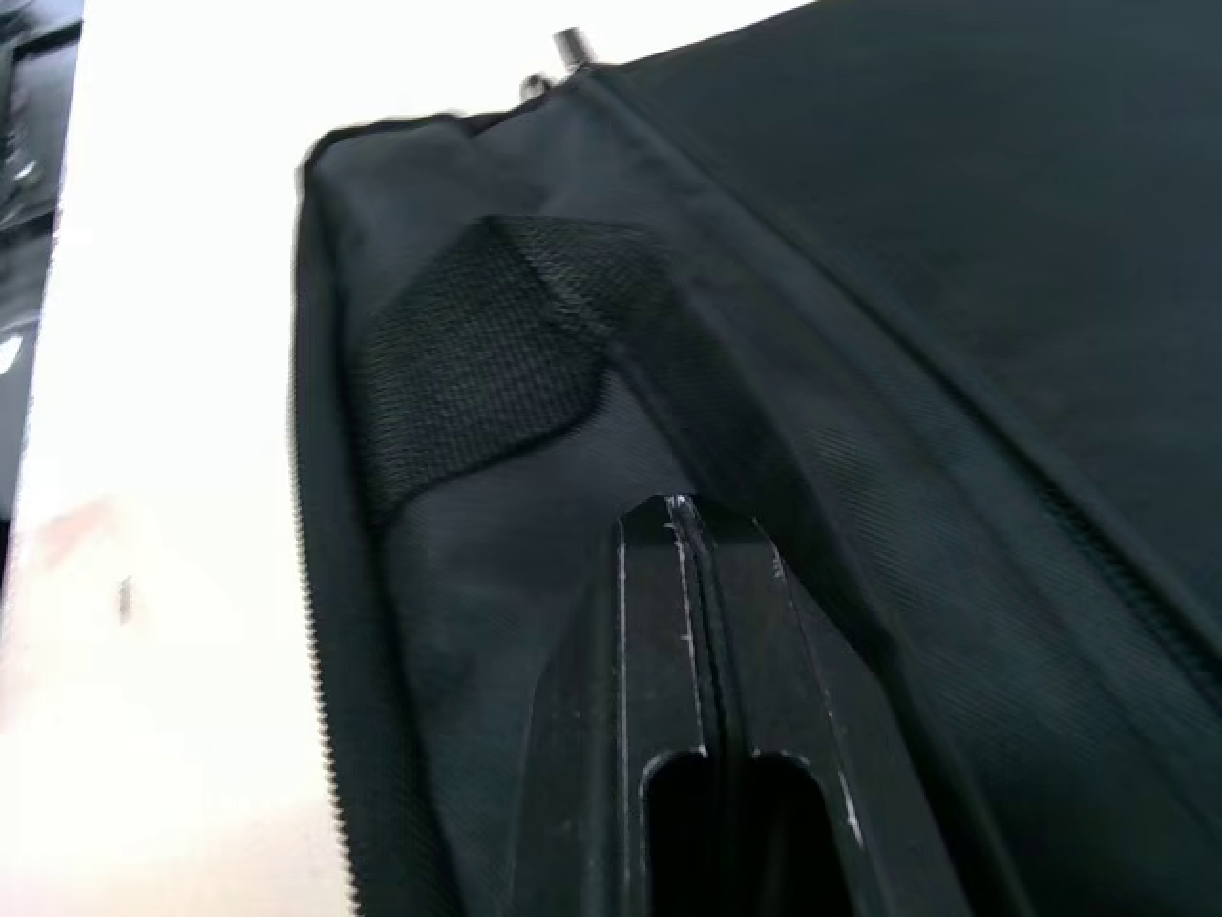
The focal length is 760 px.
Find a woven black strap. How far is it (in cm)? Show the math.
Location: (480, 352)
Edges: (353, 411), (654, 260)
Apparent size = √((654 - 353)² + (411 - 260)²) = 337 px
True size ≈ 5.6 cm
Depth = focal length × true size / apparent size = 760 × 5.6 / 337 = 12.6 cm
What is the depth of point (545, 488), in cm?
11.0
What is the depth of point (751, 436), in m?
0.107
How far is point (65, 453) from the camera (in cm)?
17.9
